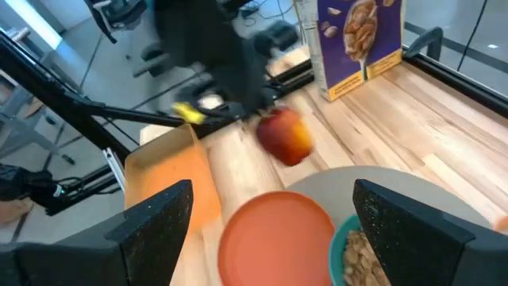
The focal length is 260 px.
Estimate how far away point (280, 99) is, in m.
0.678
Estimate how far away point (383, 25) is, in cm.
53.2
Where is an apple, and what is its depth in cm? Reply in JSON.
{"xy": [283, 136], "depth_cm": 33.6}
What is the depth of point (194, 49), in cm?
23.1
